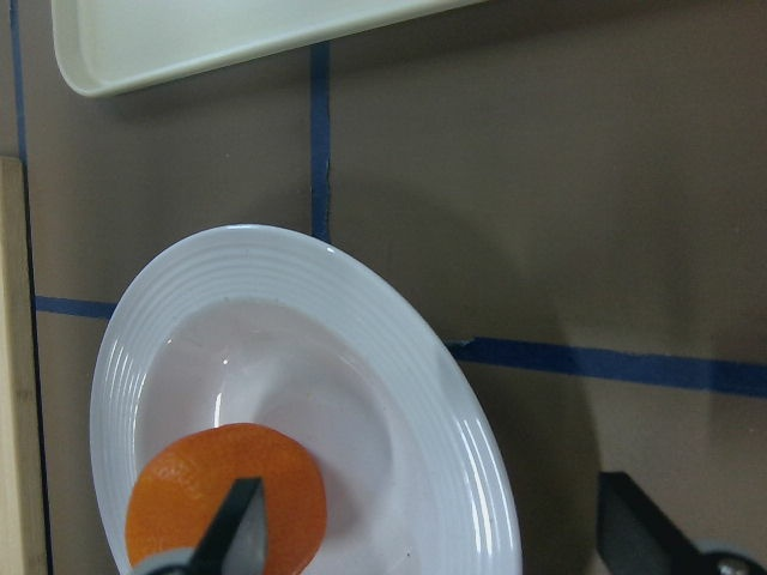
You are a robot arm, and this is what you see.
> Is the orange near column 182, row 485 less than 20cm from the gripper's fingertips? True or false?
True
